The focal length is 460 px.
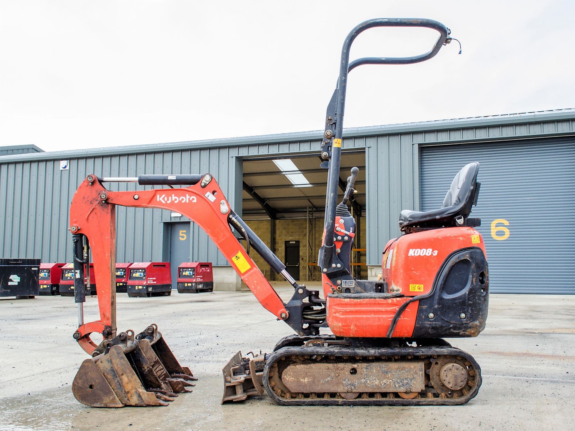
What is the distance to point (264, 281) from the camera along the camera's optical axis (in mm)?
4625

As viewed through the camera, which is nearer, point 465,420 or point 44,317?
point 465,420

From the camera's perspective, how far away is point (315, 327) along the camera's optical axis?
4715mm

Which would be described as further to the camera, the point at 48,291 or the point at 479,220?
the point at 48,291

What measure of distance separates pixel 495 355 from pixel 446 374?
8.05 feet

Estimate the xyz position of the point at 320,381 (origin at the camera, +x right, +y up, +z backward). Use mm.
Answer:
(287, -1424, -3973)

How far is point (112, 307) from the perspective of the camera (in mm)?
4657

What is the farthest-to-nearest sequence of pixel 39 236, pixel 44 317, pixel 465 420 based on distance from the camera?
1. pixel 39 236
2. pixel 44 317
3. pixel 465 420

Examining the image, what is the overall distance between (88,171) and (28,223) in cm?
367

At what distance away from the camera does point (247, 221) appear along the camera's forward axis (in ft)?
110

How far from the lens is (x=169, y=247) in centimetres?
1958

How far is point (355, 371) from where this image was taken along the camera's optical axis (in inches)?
157

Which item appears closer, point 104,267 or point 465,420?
point 465,420

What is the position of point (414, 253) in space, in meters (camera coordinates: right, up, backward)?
(1.12, -0.33, -4.08)

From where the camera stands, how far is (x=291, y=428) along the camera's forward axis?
3.37 m

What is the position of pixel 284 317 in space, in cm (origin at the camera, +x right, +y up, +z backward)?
(-3, -102, -464)

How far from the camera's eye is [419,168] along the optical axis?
17.1m

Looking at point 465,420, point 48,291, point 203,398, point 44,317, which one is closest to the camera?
point 465,420

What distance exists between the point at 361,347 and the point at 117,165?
723 inches

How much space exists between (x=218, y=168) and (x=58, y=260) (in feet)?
26.8

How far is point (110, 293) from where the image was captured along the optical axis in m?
4.64

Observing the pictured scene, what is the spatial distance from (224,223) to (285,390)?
5.57 ft

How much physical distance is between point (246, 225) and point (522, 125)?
562 inches
